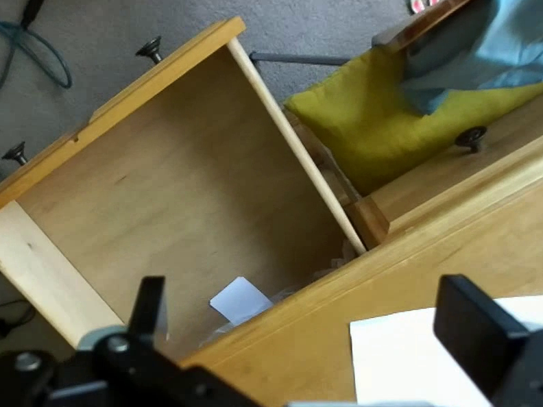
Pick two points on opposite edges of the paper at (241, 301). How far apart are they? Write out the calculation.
True span ≈ 5.9 cm
Endpoints: (225, 316), (257, 289)
Span in pixels = √((257 − 225)² + (316 − 289)²) = 42 px
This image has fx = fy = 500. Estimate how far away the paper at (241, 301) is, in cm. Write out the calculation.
Distance = focal length × true span / span in pixels = 500 × 5.9 / 42 = 70.2 cm
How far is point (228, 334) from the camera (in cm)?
51.5
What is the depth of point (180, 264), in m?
0.65
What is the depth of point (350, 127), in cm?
65.5
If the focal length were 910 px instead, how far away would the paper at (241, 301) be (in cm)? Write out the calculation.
Distance = focal length × true span / span in pixels = 910 × 5.9 / 42 = 127.8 cm
